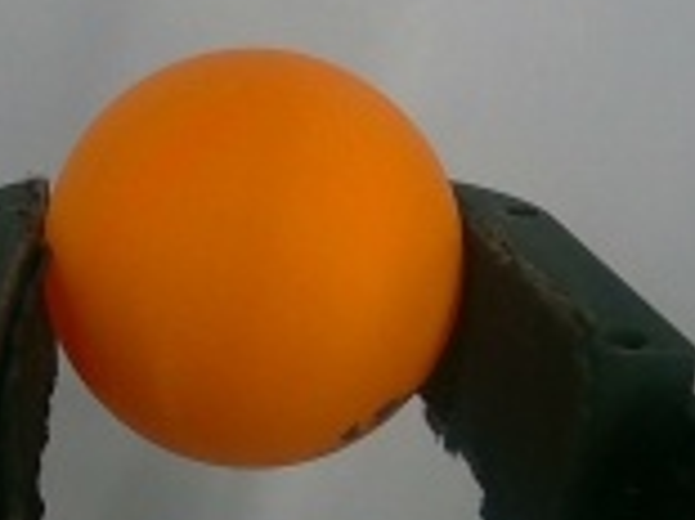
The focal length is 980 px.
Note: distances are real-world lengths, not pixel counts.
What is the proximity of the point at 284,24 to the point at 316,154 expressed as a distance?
0.130 meters

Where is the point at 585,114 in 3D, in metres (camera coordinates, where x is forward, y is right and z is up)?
(0.201, 0.045, 0.029)

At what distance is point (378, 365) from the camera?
3.09 inches

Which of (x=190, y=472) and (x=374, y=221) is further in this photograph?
(x=190, y=472)

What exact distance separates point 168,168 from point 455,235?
0.026 meters

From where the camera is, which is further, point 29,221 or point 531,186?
point 531,186

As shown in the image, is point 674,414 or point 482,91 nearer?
point 674,414

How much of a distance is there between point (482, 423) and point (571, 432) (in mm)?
15

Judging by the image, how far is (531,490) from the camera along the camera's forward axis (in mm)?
78

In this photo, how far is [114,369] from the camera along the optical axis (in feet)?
0.254

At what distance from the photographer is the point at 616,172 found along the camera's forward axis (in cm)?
20.0

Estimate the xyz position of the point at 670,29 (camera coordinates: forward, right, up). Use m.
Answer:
(0.202, 0.061, 0.045)

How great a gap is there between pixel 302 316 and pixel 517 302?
0.059 feet

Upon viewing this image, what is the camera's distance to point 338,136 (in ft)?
0.265

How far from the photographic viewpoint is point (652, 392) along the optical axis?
0.072 m

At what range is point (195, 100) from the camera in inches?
3.22

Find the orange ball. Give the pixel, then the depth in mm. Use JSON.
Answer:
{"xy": [248, 257], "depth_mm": 74}

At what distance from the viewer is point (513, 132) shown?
0.200 m
